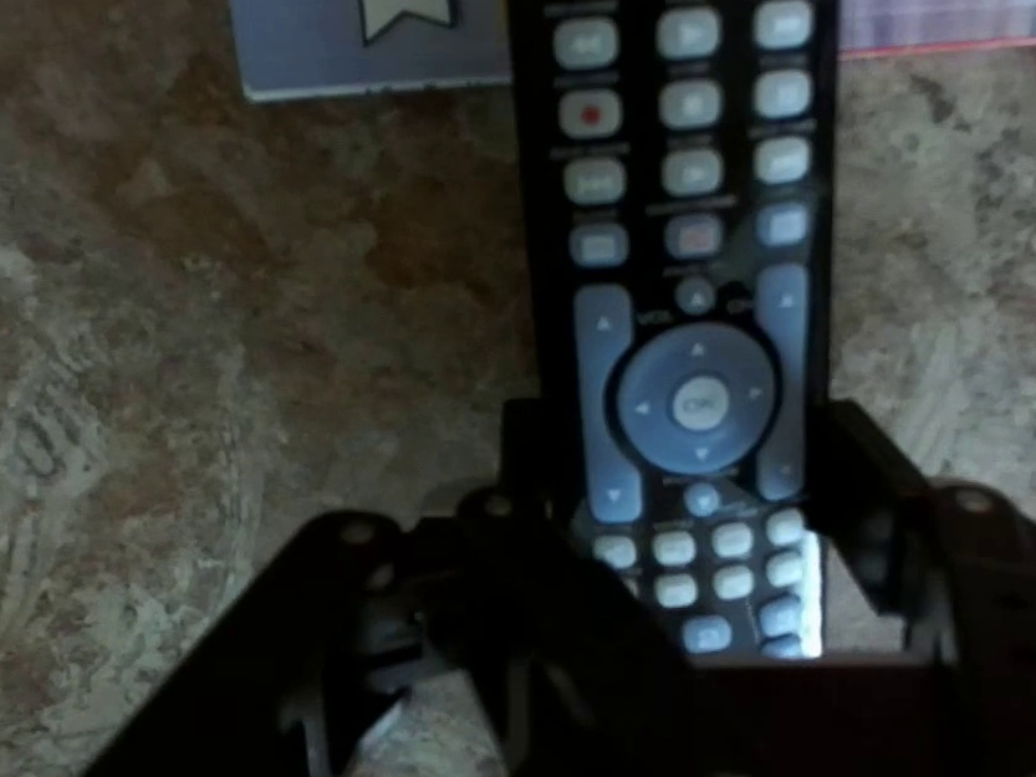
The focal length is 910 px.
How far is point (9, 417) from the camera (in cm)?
17.9
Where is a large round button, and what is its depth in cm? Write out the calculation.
Location: (698, 389)
Opposite edges: (641, 454), (755, 340)
Span in the image = √((755 - 641)² + (454 - 340)²) = 161 px
Physical span ≈ 2.6 cm
Distance from the camera = focal length × physical span / span in the image = 910 × 2.6 / 161 = 14.7 cm
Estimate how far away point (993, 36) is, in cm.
15.6
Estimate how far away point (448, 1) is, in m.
0.15
